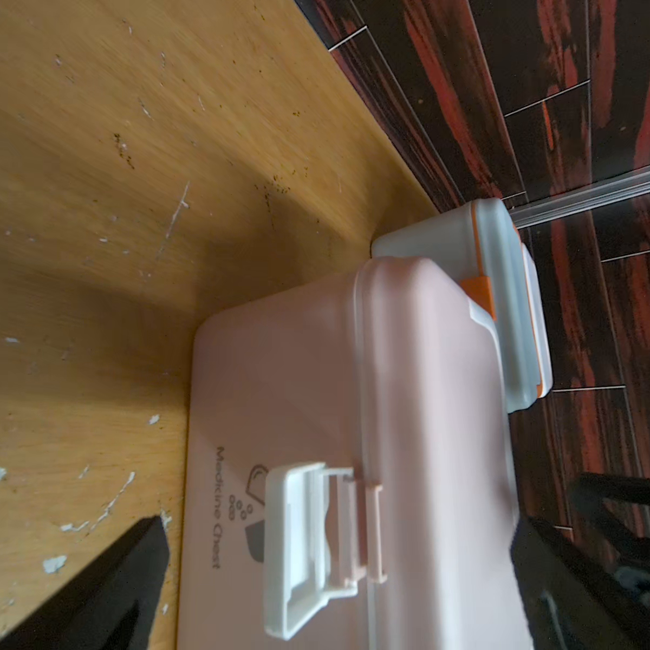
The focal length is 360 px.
1. to point at the white latch seen at (304, 576) how must the gripper move in left right and up down
left by 1.0 cm; down by 4.1 cm
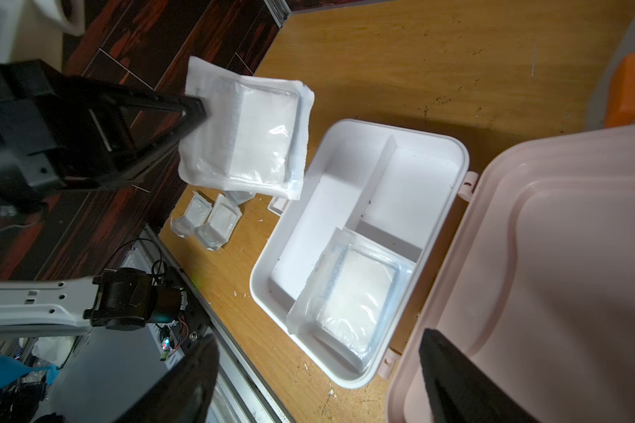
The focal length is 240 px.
2. to point at the pink latch seen at (465, 191) how must the gripper move in left right and up down
right by 11.8 cm; up by 1.5 cm
